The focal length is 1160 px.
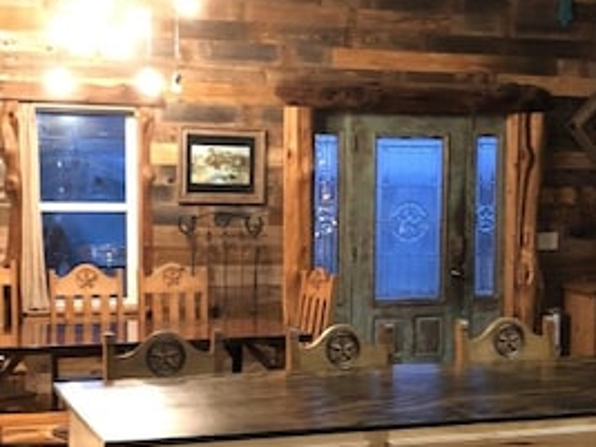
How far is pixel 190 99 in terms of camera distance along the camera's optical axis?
279 inches

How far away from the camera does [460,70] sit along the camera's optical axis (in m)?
7.71

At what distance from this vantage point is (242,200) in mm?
7215

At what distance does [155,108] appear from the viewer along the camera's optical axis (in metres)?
7.01

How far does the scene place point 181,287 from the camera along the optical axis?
684 centimetres

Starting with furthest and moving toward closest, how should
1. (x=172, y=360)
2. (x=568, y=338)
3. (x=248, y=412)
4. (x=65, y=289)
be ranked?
(x=568, y=338) > (x=65, y=289) > (x=172, y=360) > (x=248, y=412)

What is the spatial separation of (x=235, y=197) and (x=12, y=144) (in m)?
1.38

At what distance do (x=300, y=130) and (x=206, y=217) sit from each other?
0.80 m

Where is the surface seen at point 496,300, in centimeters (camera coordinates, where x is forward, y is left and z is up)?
(788, -136, -53)

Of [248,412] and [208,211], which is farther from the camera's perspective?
[208,211]

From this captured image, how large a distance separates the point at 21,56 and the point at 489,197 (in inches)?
126

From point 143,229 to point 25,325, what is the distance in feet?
3.22

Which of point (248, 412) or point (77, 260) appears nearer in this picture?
point (248, 412)

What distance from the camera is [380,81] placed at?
752 cm

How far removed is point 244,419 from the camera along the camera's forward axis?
316 centimetres

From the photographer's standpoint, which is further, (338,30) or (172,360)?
(338,30)

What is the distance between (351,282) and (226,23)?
1831 millimetres

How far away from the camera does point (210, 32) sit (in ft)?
23.4

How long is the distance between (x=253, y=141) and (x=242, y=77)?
402 millimetres

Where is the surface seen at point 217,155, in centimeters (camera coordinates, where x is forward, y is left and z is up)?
(715, 49, 41)

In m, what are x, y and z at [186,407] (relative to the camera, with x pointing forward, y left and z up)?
(3.30, 0.32, -0.53)

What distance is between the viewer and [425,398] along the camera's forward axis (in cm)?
350

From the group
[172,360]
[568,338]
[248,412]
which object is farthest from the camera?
[568,338]
